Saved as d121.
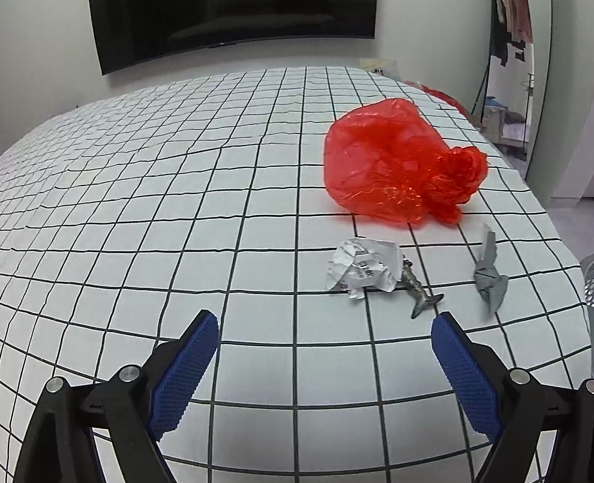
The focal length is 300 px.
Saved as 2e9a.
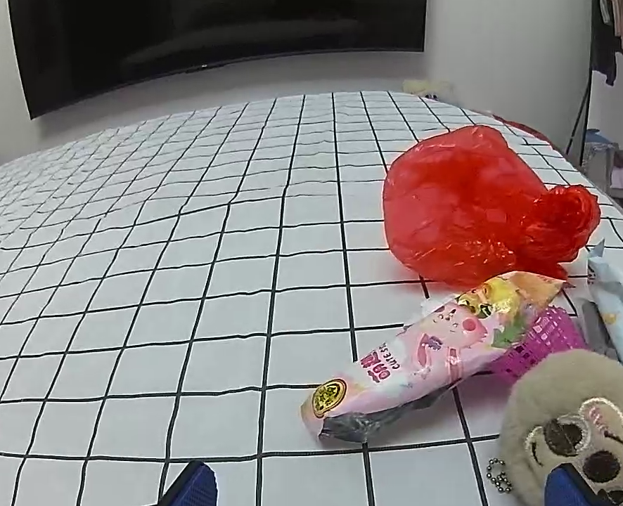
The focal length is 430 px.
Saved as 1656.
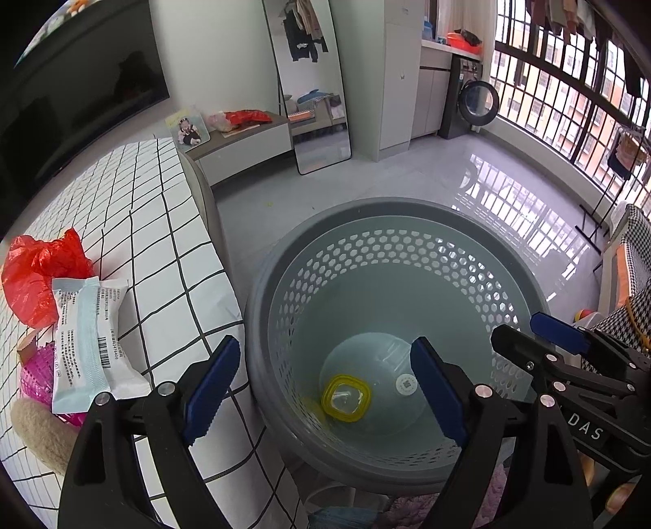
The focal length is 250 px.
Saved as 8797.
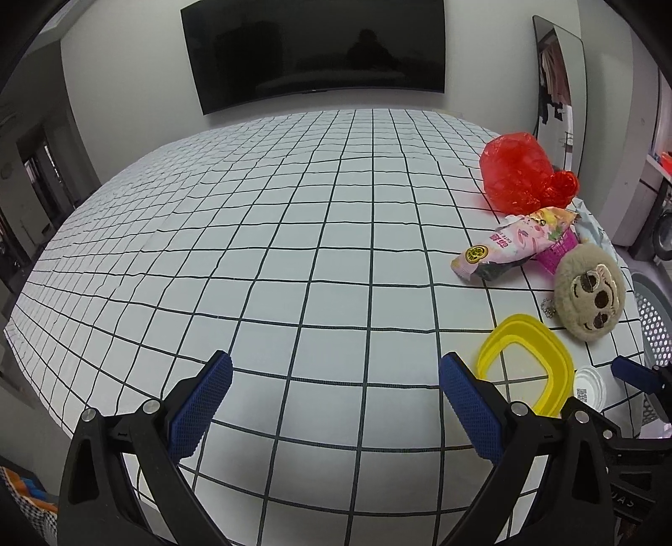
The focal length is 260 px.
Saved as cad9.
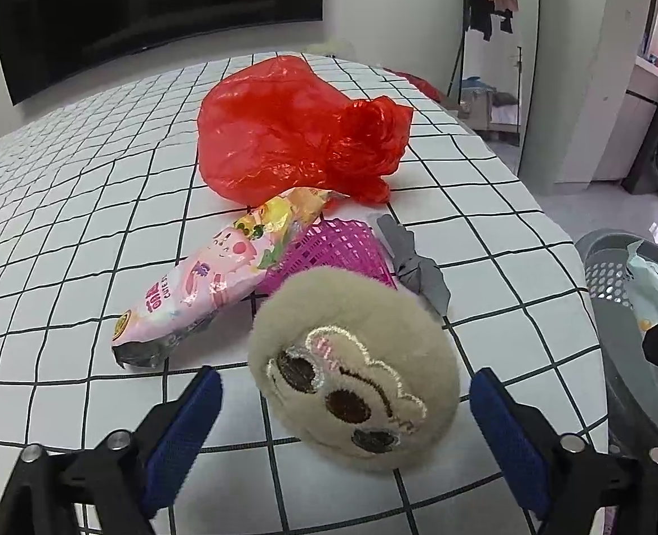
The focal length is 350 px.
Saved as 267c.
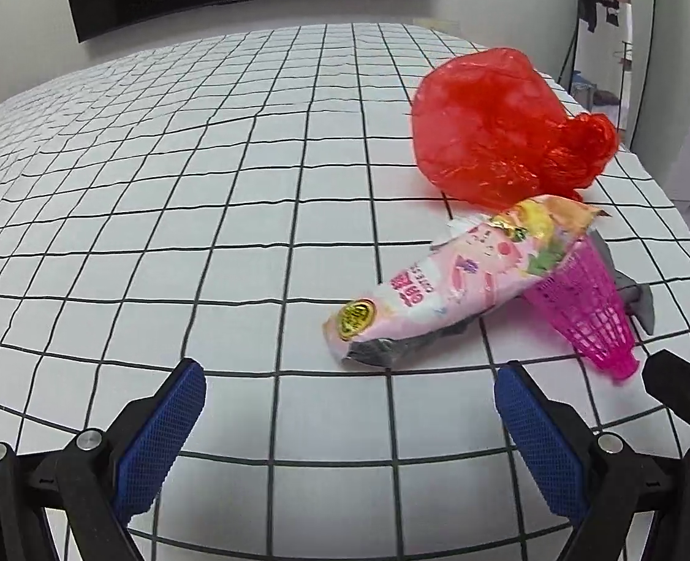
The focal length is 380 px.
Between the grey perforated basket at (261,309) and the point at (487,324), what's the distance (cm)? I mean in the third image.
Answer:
The vector from the grey perforated basket at (261,309) to the point at (487,324) has a length of 24.3 cm.
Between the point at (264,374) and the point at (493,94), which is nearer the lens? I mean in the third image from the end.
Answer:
Between the point at (493,94) and the point at (264,374), the one more in the foreground is the point at (264,374).
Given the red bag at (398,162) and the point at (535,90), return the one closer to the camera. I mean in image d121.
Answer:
Of the two, the red bag at (398,162) and the point at (535,90), the one nearest the camera is the red bag at (398,162).
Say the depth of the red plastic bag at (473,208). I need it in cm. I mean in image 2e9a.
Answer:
The camera sees the red plastic bag at (473,208) at a depth of 23.8 cm.
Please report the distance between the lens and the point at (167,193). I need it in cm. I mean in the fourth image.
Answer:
The depth of the point at (167,193) is 35.9 cm.
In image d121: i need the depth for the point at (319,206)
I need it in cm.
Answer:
The distance from the camera to the point at (319,206) is 25.6 cm.
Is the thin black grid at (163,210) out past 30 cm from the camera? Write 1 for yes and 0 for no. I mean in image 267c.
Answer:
0
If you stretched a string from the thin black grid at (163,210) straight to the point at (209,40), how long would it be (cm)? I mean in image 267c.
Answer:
The distance of the thin black grid at (163,210) from the point at (209,40) is about 51.5 cm.
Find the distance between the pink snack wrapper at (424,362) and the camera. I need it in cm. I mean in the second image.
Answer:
Seen from the camera, the pink snack wrapper at (424,362) lies at a depth of 16.2 cm.
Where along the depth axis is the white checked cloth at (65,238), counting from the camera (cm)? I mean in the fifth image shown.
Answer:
The camera is separated from the white checked cloth at (65,238) by 21.7 cm.
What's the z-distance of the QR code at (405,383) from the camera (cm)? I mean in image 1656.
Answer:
The distance from the camera to the QR code at (405,383) is 35.7 cm.
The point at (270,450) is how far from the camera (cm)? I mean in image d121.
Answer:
The camera is separated from the point at (270,450) by 12.6 cm.
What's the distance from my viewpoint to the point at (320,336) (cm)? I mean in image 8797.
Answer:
The camera is separated from the point at (320,336) by 16.6 cm.
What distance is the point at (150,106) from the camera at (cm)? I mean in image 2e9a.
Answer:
The point at (150,106) has a depth from the camera of 141.2 cm.
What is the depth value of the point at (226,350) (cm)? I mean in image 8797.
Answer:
The camera sees the point at (226,350) at a depth of 16.3 cm.
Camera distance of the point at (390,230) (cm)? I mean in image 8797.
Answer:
By my estimate, the point at (390,230) is 23.1 cm from the camera.
